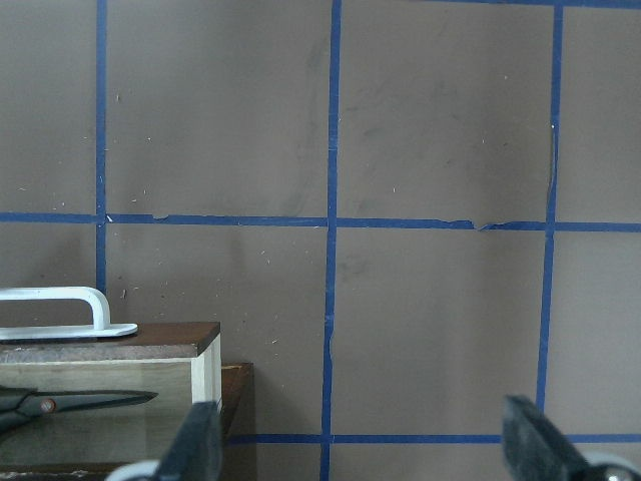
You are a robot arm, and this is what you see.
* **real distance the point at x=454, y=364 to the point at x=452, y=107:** 278 millimeters.
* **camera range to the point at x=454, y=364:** 511 millimeters.
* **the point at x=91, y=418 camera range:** 373 millimeters.
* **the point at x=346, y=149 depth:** 493 millimeters.
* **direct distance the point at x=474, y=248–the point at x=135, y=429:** 370 millimeters.
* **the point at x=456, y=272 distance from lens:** 505 millimeters.
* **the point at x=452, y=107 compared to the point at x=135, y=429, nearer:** The point at x=135, y=429.
